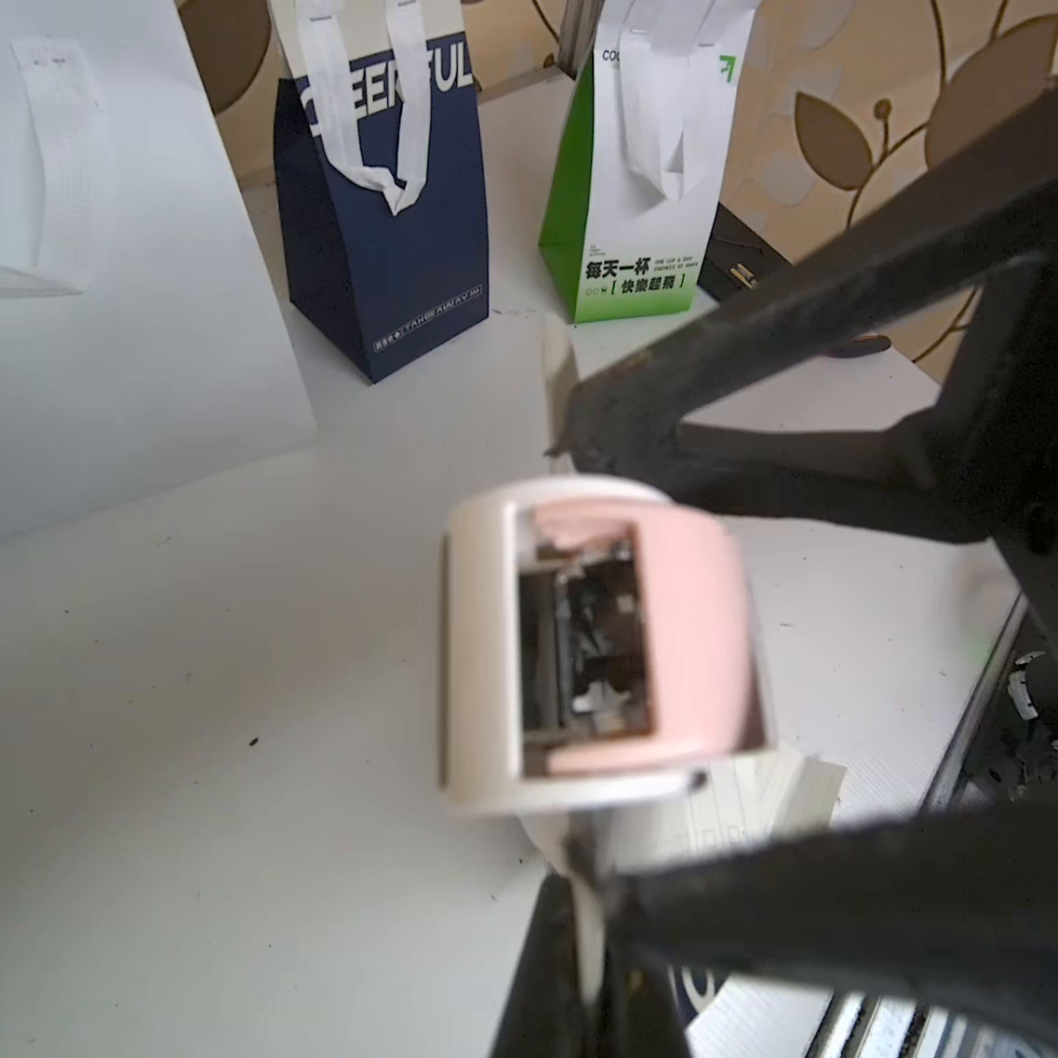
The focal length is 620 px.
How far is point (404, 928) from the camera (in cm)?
32.5
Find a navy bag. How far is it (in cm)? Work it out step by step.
Location: (387, 276)
Opposite edges: (278, 194), (483, 178)
Size in pixels = sqrt((483 - 278)^2 + (194 - 178)^2) = 206 px
Real size: about 13.1 cm
Depth = focal length * real size / size in pixels = 620 * 13.1 / 206 = 39.4 cm
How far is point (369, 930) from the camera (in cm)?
32.1
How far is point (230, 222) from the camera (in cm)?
33.3
